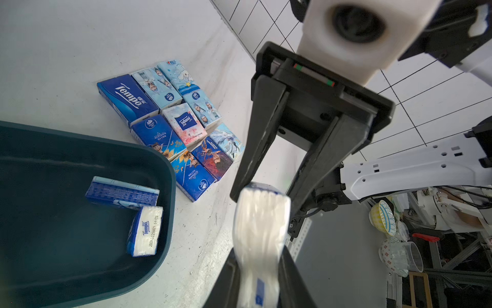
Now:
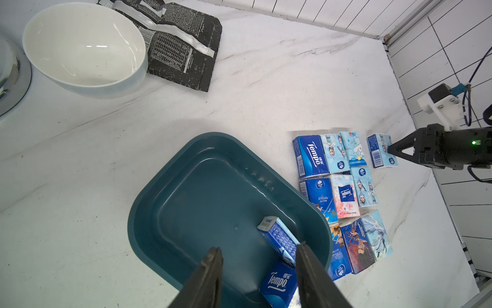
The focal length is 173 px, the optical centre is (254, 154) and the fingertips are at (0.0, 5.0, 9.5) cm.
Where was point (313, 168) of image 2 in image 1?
[134, 110]
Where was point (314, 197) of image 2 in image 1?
[150, 138]
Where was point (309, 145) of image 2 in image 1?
[118, 88]
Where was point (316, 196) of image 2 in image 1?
[152, 136]
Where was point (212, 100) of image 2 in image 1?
out of view
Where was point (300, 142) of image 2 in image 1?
[104, 89]
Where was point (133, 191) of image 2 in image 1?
out of view
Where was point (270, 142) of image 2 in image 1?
[64, 104]
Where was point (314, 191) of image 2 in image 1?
[147, 132]
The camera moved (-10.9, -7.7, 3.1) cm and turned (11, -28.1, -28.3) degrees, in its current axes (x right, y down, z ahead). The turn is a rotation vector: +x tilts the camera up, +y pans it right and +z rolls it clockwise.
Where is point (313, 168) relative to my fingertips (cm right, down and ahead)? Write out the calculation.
In image 1: (134, 110)
Lens distortion: small
With the camera's turn undone = (134, 110) rotated by (-11, 28.1, 28.3) degrees = (254, 124)
Parallax in x = 254 - 313 = -59 px
Pixels from centre = 254 - 254 = 0 px
Depth = (focal length * move right - pixels from centre * move ahead) / parallax = (173 * (-10.9) - 0 * 3.1) / (-59) = (-1885.7 - 0) / (-59) = -1885.7 / (-59) = 32.0 cm
Right of the camera ≈ 10.9 cm
Down from the camera ≈ 2.4 cm
From the fingertips = (right, down, depth) - fingertips = (10.9, 2.4, 32.0) - (0.0, 5.0, 9.5) = (10.9, -2.6, 22.5) cm
Between the fingers? no
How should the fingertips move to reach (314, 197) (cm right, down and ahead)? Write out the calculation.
In image 1: (150, 138)
Lens distortion: small
With the camera's turn undone = (150, 138) rotated by (-11, 28.1, 28.3) degrees = (252, 149)
Parallax in x = 252 - 314 = -62 px
Pixels from centre = 252 - 254 = -2 px
Depth = (focal length * move right - pixels from centre * move ahead) / parallax = (173 * (-10.9) - (-2) * 3.1) / (-62) = (-1885.7 - (-6.2)) / (-62) = -1879.5 / (-62) = 30.3 cm
Right of the camera ≈ 10.6 cm
Down from the camera ≈ 7.0 cm
From the fingertips = (right, down, depth) - fingertips = (10.6, 7.0, 30.3) - (0.0, 5.0, 9.5) = (10.6, 2.0, 20.8) cm
Between the fingers? no
